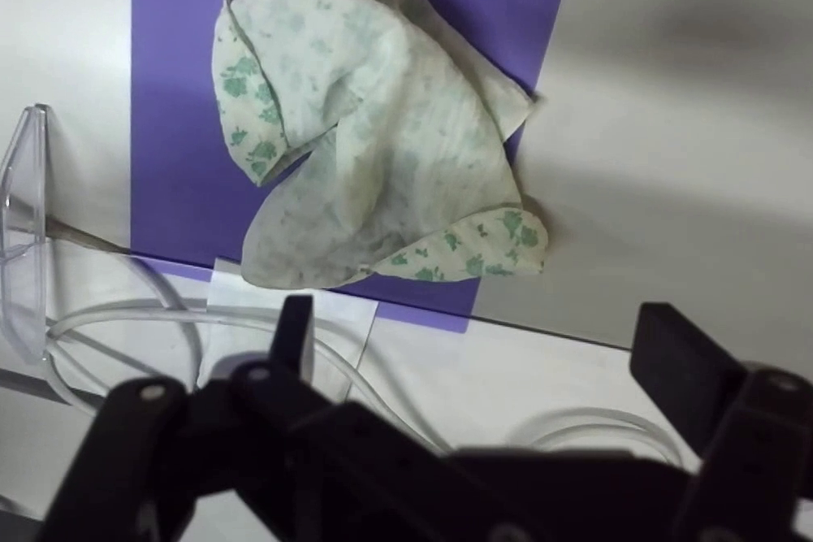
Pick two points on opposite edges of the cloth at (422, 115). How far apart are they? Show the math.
True size ≈ 19.1 cm
Edge pixels: (225, 136), (533, 104)
Size in pixels = √((533 - 225)² + (136 - 104)²) = 310 px
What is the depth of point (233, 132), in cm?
37.1
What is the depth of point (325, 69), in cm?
33.0
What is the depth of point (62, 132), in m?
0.418
